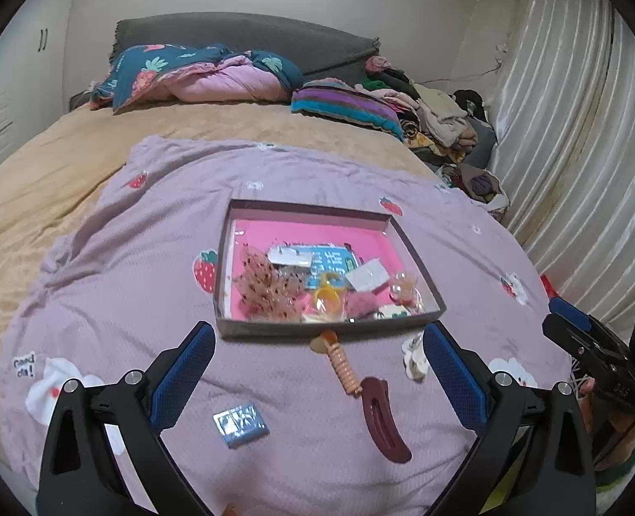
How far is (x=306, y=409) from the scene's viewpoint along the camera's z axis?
0.756 feet

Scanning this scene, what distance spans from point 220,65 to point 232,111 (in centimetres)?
34.2

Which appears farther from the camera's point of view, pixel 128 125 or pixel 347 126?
pixel 347 126

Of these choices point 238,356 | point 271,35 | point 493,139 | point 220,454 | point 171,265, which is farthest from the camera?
point 493,139

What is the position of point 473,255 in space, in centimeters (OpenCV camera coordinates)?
(36.3, -0.5, 51.8)

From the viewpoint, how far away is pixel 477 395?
6.1 centimetres

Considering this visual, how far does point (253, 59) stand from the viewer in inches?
39.76

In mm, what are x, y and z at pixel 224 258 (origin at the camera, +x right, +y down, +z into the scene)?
(-128, 0, 339)

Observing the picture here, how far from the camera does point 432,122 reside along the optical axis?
1532 mm

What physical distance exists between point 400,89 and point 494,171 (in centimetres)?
98.9

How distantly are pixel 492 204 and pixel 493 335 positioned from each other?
4.653ft

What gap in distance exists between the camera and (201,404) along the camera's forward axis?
20.4 centimetres

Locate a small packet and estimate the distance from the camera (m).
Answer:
(241, 423), 0.188 m

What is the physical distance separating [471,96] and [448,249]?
2.054m

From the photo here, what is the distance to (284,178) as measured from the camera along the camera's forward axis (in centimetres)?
54.7

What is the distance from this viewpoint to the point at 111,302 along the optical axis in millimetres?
243

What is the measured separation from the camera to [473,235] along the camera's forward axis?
1.961 ft

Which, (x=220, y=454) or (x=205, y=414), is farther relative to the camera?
(x=205, y=414)
